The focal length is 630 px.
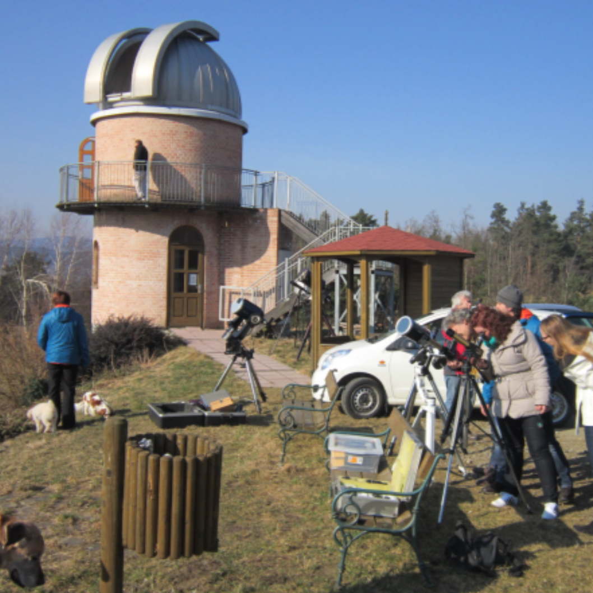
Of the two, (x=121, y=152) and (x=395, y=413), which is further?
(x=121, y=152)

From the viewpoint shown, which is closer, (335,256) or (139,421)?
(139,421)

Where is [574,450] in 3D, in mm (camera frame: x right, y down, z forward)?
(3291, 1830, 7441)

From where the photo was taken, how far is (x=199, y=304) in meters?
20.6

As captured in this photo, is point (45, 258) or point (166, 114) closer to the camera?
point (166, 114)

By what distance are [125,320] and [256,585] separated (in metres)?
14.0

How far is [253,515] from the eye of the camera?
5336 millimetres

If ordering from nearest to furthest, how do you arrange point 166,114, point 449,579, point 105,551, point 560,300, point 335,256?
point 105,551 < point 449,579 < point 335,256 < point 166,114 < point 560,300

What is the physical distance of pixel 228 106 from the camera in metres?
21.3

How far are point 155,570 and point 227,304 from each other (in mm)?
16328

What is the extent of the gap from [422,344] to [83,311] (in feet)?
156

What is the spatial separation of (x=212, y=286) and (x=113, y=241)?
347 cm

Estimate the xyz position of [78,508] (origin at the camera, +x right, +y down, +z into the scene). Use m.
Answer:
(-1.96, 1.91, 5.66)

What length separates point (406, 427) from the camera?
205 inches

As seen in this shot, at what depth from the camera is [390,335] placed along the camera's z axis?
9.24 meters

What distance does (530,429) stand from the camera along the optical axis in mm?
5191

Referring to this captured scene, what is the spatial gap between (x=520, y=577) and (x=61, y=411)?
6830 millimetres

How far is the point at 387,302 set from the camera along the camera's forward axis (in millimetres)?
24578

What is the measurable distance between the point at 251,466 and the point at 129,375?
888 centimetres

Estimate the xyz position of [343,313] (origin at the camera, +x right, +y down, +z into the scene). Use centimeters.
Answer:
(152, 55, 2016)

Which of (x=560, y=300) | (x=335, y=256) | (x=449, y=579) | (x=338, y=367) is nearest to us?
(x=449, y=579)

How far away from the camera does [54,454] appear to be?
7586 millimetres

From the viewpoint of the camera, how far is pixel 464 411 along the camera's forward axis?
18.9 ft
